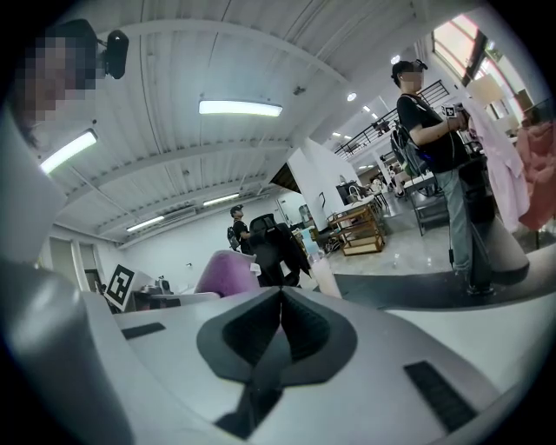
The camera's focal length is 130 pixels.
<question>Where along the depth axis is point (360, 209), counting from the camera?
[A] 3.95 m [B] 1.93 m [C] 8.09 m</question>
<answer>B</answer>
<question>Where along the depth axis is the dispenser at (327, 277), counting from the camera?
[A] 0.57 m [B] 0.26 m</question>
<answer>B</answer>
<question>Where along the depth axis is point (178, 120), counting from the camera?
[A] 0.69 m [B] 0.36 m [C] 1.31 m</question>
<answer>C</answer>
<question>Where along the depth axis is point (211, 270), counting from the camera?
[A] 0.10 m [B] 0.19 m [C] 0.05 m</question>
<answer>B</answer>
